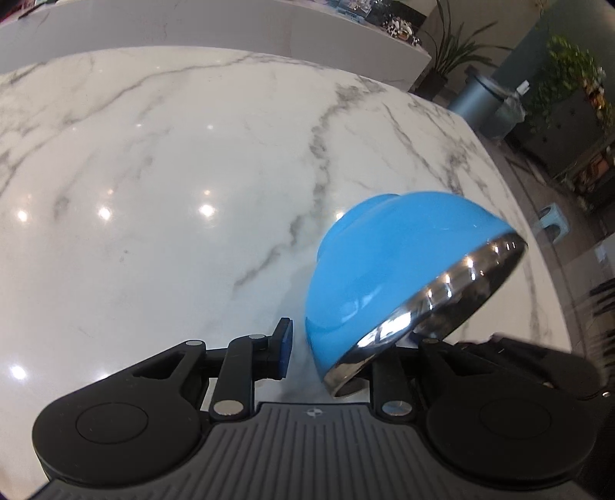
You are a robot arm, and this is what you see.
sensor-to-spot at pixel x=537, y=124 distance (centimetres): 161.7
distance the spot at pixel x=106, y=57 to the spot at pixel x=267, y=29 (centimetres): 103.7
range to the spot at pixel x=267, y=29 (centimetres): 95.8
range to the spot at pixel x=462, y=174 (centimetres): 37.4
